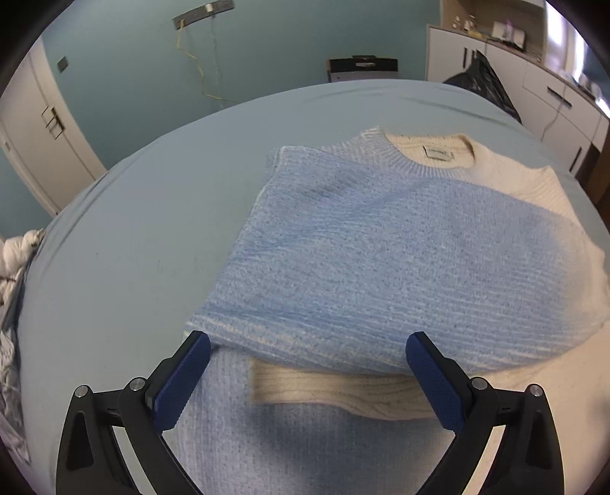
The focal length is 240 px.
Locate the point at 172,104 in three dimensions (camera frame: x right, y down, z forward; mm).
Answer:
(-782, -917, 961)

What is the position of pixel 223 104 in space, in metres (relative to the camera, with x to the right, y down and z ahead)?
(-0.488, -0.916, 1.074)

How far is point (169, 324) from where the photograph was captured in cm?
22.2

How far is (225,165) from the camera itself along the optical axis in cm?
35.4

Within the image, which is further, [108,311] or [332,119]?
[332,119]

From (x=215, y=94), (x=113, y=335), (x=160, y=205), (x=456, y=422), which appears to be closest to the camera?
(x=456, y=422)

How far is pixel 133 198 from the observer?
1.231 ft

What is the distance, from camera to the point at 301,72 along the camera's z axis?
101.0cm

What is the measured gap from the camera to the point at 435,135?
1.072 feet

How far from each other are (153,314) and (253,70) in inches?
52.32

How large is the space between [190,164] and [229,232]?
0.23 metres

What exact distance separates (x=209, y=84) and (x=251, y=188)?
3.887 feet

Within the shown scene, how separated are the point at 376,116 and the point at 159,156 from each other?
1.640 feet

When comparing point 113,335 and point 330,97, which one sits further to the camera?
point 330,97

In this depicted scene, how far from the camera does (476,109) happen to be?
392mm

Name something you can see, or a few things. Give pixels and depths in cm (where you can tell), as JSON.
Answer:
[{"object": "cream ribbed cuff", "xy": [324, 392]}, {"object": "pale blue sheet", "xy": [126, 244], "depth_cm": 30.6}, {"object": "knit sweater", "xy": [381, 244]}, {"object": "black bag", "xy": [480, 80]}, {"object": "black box", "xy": [362, 69], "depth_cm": 97.7}]

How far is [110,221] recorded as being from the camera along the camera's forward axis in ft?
1.16

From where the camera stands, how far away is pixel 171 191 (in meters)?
0.35
